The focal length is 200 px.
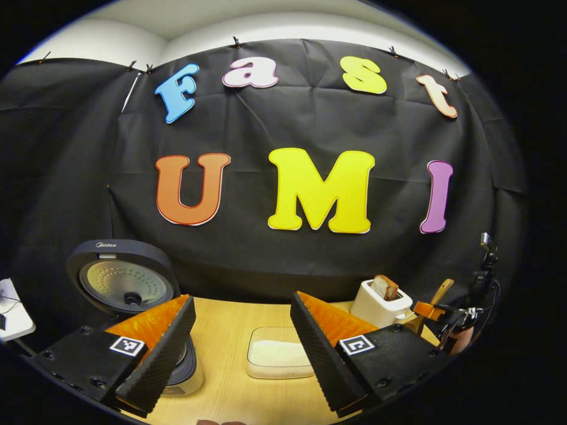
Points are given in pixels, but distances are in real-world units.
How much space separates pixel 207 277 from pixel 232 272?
11.0 centimetres

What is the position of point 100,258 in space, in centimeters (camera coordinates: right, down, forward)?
(-26.4, 7.8, 18.2)

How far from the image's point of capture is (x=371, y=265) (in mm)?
574

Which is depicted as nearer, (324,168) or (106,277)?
(106,277)

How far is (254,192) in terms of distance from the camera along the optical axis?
58.6cm

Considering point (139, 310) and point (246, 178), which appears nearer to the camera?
point (139, 310)

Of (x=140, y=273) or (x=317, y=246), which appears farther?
(x=317, y=246)

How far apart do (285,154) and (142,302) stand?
56.6 cm

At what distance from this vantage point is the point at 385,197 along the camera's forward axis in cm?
54.7

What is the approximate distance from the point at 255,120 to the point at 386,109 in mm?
469

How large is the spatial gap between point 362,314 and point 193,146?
2.834ft

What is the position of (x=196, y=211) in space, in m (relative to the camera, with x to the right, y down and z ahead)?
(-0.295, -0.003, 0.610)

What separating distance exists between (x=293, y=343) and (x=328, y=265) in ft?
0.95

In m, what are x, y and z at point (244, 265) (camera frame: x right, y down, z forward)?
(-0.122, 0.193, 0.595)

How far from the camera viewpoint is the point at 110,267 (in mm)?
210

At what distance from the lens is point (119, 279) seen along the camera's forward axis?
233mm

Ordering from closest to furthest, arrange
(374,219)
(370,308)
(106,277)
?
(106,277) → (370,308) → (374,219)

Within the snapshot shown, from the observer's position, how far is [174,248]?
0.60 meters

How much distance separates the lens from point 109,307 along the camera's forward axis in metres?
0.23

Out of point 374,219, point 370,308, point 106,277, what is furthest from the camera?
point 374,219

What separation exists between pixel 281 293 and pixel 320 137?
1.941ft

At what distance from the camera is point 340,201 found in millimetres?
541

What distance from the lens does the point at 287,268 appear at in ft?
1.93
